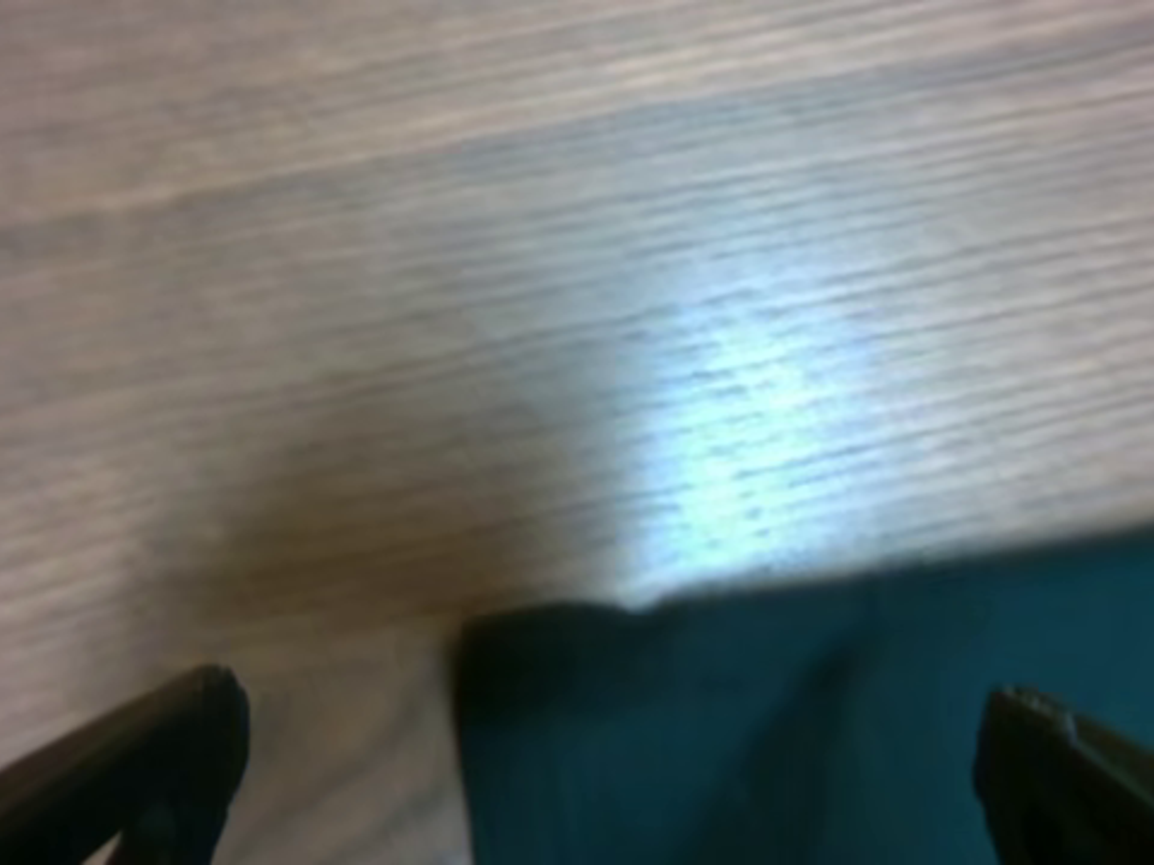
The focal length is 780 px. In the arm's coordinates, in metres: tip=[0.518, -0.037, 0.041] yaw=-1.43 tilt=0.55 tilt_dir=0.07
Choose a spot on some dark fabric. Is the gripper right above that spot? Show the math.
Dark fabric: pixel (736, 731)
Spot straight below the gripper: (601, 645)
Offset right in the picture ≈ 0.024 m
Offset up in the picture ≈ -0.016 m
Picture right, in the arm's axes = (cos(yaw), sin(yaw)) = (cos(-1.43), sin(-1.43)) = (0.140, -0.990)
Picture up, in the arm's axes = (-sin(yaw), cos(yaw)) = (0.990, 0.140)
Move = offset right × picture right + offset up × picture up = 0.024 × (0.140, -0.990) + (-0.016) × (0.990, 0.140) = (-0.012, -0.026) m
New position = tip + move = (0.518, -0.037) + (-0.012, -0.026) = (0.506, -0.063) m
Distance to move = √((-0.012)² + (-0.026)²) = 0.029 m
Lined up (within 0.02 m)? 0.029 ≥ 0.02, so no
